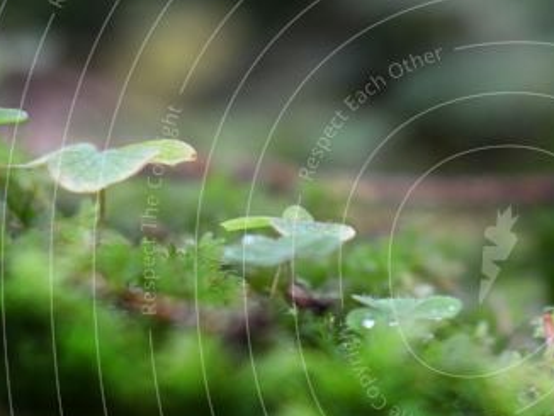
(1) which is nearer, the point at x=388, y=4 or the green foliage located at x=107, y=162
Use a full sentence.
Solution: Between the point at x=388, y=4 and the green foliage located at x=107, y=162, the one more in the foreground is the green foliage located at x=107, y=162.
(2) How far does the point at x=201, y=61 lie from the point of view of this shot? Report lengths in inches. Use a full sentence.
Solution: From the viewpoint of this photo, the point at x=201, y=61 is 17.5 inches away.
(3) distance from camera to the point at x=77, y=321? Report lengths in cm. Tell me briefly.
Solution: The point at x=77, y=321 is at a depth of 29.2 centimetres.
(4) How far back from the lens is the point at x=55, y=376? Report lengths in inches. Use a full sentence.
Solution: The estimated depth of the point at x=55, y=376 from the camera is 11.3 inches.
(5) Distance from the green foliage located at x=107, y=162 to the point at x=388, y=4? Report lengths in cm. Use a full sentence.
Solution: The vector from the point at x=388, y=4 to the green foliage located at x=107, y=162 has a length of 13.3 centimetres.
